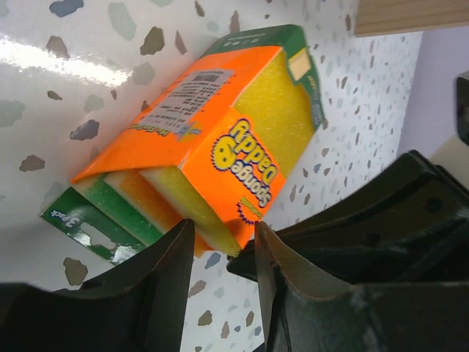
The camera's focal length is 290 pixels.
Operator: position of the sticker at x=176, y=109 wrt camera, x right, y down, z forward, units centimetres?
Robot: (-3.2, -3.5, 14.6)
